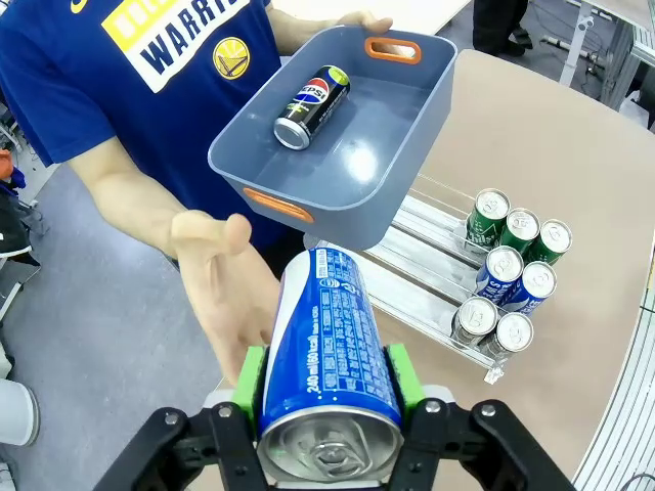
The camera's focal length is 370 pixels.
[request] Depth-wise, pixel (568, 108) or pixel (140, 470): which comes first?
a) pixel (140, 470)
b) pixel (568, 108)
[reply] a) pixel (140, 470)
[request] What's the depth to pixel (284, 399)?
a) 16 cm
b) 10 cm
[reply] b) 10 cm
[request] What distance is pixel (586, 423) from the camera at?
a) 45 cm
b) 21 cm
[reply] a) 45 cm
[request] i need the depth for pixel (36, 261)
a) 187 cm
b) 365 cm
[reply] a) 187 cm
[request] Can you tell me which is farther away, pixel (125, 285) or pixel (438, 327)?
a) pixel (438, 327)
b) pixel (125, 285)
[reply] b) pixel (125, 285)
